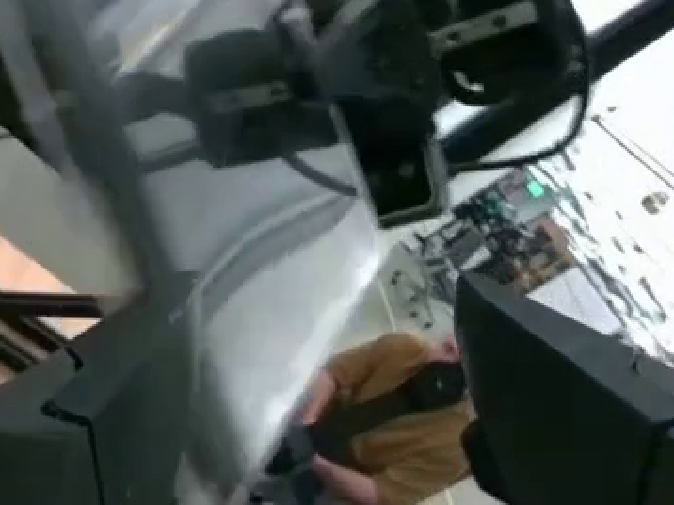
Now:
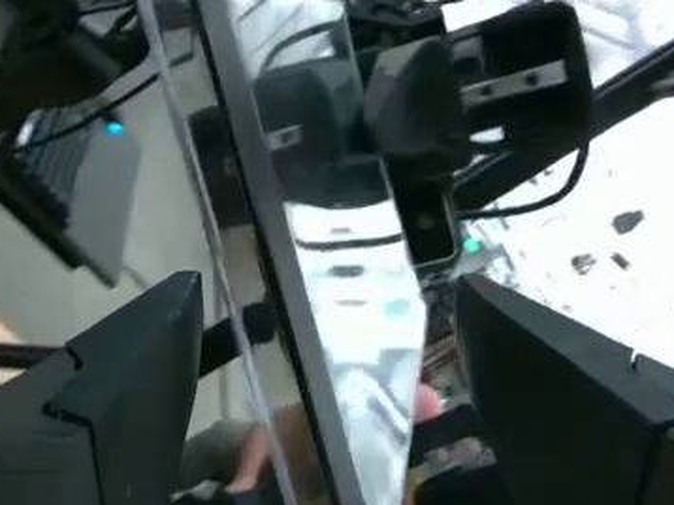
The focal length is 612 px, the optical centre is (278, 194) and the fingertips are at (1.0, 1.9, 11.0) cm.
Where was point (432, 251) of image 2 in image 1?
[407, 200]
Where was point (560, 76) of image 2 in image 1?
[530, 16]
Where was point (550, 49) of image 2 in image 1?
out of view
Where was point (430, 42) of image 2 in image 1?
out of view
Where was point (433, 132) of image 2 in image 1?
[404, 80]
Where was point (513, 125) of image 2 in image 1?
[491, 68]
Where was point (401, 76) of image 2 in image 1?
[356, 26]
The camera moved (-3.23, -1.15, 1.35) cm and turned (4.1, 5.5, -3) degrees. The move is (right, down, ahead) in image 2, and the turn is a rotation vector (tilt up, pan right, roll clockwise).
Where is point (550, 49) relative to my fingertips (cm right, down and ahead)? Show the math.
Same point in image 1: out of view, so can't triangulate
Depth by eye ≈ 26.6 cm
Right of the camera = (x − centre x) × depth / focal length = (550 − 278) × 26.6 / 612 = 11.8 cm
Down from the camera = (y − centre y) × depth / focal length = (49 − 194) × 26.6 / 612 = -6.3 cm
Offset = (right, down, depth) − fingertips = (11.8, -6.3, 26.6) − (1.0, 1.9, 11.0) = (10.8, -8.2, 15.6) cm
Would the fingertips close on that exact spot? no
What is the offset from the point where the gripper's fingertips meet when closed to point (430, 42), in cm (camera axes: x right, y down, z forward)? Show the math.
Same point in image 1: out of view, so can't triangulate
Depth by eye ≈ 26.0 cm
Right of the camera = (x − centre x) × depth / focal length = (430 − 278) × 26.0 / 612 = 6.5 cm
Down from the camera = (y − centre y) × depth / focal length = (42 − 194) × 26.0 / 612 = -6.5 cm
Offset = (right, down, depth) − fingertips = (6.5, -6.5, 26.0) − (1.0, 1.9, 11.0) = (5.5, -8.4, 15.0) cm
Would the fingertips close on that exact spot? no
